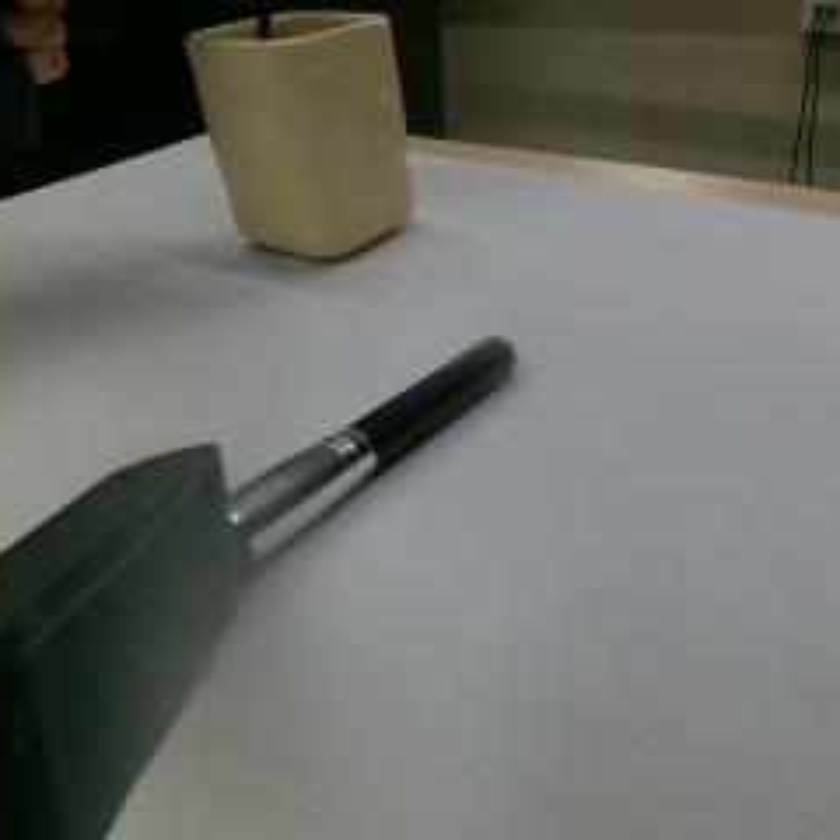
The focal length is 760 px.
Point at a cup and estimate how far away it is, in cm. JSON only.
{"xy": [299, 89], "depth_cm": 34.7}
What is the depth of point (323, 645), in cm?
19.9
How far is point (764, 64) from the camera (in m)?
1.374
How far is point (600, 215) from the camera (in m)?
0.436
